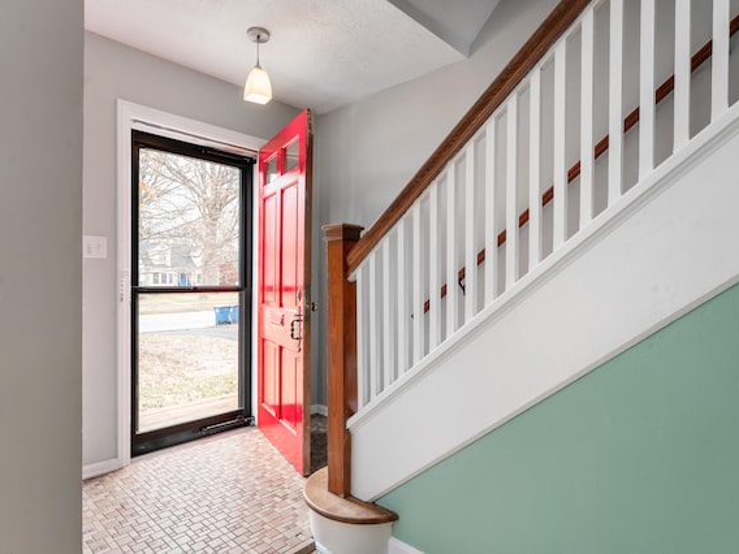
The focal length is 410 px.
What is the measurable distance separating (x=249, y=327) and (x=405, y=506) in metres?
1.98

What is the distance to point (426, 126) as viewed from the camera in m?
2.65

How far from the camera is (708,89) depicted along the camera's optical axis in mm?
1584

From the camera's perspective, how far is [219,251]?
10.1 feet

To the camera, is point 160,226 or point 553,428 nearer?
point 553,428

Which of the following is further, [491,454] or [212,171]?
[212,171]

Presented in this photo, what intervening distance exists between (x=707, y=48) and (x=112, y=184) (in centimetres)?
285

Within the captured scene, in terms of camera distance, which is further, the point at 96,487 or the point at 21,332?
the point at 96,487

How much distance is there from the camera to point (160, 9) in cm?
205

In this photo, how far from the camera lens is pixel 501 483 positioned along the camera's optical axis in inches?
53.2

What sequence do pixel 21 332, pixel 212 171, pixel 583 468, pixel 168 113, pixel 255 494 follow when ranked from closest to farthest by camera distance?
1. pixel 21 332
2. pixel 583 468
3. pixel 255 494
4. pixel 168 113
5. pixel 212 171

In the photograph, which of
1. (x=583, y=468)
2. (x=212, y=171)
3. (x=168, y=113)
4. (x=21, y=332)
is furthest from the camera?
(x=212, y=171)

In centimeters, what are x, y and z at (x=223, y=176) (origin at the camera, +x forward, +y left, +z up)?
(310, 110, 76)

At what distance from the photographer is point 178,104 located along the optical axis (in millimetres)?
2615

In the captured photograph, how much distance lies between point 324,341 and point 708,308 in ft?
8.57

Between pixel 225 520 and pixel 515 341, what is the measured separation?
1.57 m

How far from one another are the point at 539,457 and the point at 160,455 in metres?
2.34

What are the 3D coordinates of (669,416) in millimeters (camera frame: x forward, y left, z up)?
(1070, -776, -362)

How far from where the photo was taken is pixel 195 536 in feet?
5.89

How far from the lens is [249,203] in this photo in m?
3.19

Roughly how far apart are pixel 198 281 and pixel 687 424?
2812 mm

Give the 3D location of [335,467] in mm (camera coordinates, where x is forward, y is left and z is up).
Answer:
(1773, 148, -817)

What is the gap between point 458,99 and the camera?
2486 millimetres
